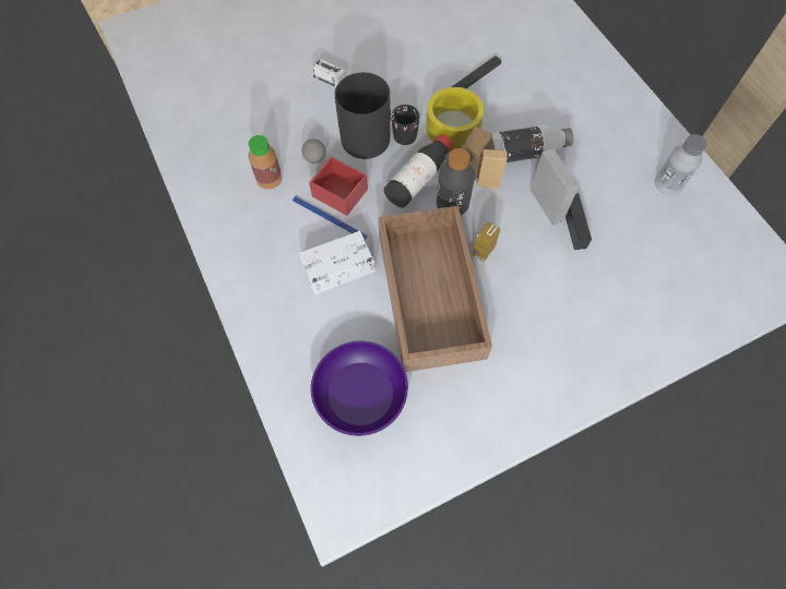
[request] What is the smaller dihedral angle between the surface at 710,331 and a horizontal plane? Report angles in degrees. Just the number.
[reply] 0
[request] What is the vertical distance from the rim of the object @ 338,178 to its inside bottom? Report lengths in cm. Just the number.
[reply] 4
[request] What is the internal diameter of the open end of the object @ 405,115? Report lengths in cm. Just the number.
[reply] 4
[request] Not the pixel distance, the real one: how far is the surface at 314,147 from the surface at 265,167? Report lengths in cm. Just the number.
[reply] 9
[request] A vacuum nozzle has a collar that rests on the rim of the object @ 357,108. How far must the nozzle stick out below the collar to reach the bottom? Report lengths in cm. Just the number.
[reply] 11
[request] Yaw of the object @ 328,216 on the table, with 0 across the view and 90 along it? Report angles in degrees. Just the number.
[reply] 32
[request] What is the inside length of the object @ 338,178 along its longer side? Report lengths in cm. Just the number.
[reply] 6
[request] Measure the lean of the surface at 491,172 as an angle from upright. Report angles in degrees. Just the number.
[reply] 0
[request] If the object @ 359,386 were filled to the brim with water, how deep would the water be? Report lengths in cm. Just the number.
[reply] 3
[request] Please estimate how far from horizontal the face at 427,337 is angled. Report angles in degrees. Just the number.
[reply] 0
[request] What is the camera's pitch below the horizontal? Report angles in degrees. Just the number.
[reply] 65
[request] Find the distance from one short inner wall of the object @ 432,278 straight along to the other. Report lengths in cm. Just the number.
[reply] 21
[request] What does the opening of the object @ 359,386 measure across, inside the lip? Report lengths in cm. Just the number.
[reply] 13
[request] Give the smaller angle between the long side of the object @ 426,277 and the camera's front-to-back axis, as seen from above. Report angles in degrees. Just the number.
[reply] 8
